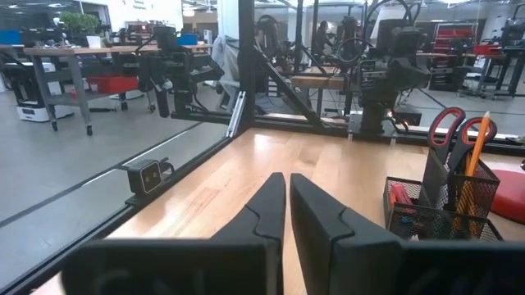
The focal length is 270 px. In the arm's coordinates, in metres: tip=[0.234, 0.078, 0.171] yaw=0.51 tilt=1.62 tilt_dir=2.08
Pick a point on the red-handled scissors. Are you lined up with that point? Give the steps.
Red-handled scissors: at (450, 132)
Spot straight below the gripper: below the image
Gap right in the image ≈ 0.262 m
Gap up in the image ≈ 0.268 m
Image right, in the arm's axes = (cos(yaw), sin(yaw)) = (cos(0.51), sin(0.51)) = (0.873, 0.488)
Image up, in the arm's axes = (-sin(yaw), cos(yaw)) = (-0.488, 0.873)
Move = gap right × image right + gap up × image up = 0.262 × (0.873, 0.488) + 0.268 × (-0.488, 0.873) = (0.098, 0.362) m
New position = tip + move = (0.234, 0.078) + (0.098, 0.362) = (0.332, 0.440) m
Distance to move = √(0.098² + 0.362²) = 0.375 m
Lined up (within 0.02 m)? 0.375 ≥ 0.02, so no
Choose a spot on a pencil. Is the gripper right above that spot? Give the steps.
Pencil: at (473, 159)
Spot straight below the gripper: below the image
Gap right in the image ≈ 0.272 m
Gap up in the image ≈ 0.228 m
Image right, in the arm's axes = (cos(yaw), sin(yaw)) = (cos(0.51), sin(0.51)) = (0.873, 0.488)
Image up, in the arm's axes = (-sin(yaw), cos(yaw)) = (-0.488, 0.873)
Move = gap right × image right + gap up × image up = 0.272 × (0.873, 0.488) + 0.228 × (-0.488, 0.873) = (0.126, 0.332) m
New position = tip + move = (0.234, 0.078) + (0.126, 0.332) = (0.360, 0.410) m
Distance to move = √(0.126² + 0.332²) = 0.355 m
Lined up (within 0.02 m)? 0.355 ≥ 0.02, so no
